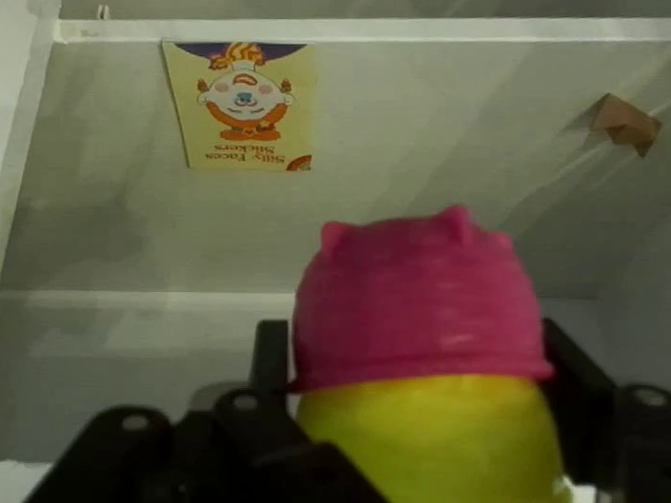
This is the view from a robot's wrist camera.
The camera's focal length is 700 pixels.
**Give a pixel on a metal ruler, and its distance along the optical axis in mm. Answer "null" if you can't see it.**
null

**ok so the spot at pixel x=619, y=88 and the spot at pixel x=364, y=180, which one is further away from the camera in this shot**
the spot at pixel x=364, y=180

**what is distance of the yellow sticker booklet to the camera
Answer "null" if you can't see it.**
~518 mm

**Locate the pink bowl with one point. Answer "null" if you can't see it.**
x=420, y=306

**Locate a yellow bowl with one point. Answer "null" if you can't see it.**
x=435, y=445

